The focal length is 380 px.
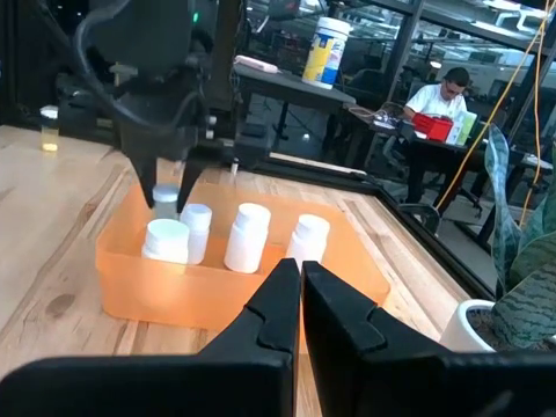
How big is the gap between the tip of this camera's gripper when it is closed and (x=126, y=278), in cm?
22.5

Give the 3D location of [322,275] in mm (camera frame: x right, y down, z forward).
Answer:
(11, 16, 92)

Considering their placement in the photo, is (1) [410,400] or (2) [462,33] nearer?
(1) [410,400]

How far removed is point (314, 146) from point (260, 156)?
10.349ft

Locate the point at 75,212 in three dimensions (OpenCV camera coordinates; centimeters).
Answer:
(-24.6, 0.5, 44.7)

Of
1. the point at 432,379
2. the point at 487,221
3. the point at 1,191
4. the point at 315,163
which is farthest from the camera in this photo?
the point at 487,221

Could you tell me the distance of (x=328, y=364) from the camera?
0.074m

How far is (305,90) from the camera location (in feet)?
3.933

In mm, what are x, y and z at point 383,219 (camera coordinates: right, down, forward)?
(194, 20, 695)

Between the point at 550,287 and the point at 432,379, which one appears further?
the point at 550,287

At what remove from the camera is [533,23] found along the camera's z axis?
11.348 ft

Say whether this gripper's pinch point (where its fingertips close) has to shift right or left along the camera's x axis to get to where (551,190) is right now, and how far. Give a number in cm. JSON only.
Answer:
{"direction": "right", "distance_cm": 20.0}

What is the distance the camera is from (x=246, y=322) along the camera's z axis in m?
0.067

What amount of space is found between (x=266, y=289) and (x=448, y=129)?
2.690 m

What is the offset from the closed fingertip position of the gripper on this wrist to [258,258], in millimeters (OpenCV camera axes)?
(-30, 38, 314)

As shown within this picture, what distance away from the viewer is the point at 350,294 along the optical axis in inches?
3.14

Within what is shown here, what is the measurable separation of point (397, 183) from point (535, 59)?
1670 millimetres

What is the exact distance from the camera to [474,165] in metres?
2.872

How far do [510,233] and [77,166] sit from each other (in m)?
0.569

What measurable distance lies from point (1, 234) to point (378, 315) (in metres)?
0.428

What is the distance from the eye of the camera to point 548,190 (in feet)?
0.958

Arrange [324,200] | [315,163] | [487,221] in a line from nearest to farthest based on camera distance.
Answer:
[324,200]
[315,163]
[487,221]

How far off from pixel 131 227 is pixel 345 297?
356 millimetres

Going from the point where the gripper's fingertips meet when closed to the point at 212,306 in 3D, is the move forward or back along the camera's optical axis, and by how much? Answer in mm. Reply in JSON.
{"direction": "forward", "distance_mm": 204}

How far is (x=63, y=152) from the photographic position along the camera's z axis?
0.606 meters

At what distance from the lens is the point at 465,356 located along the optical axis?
35mm
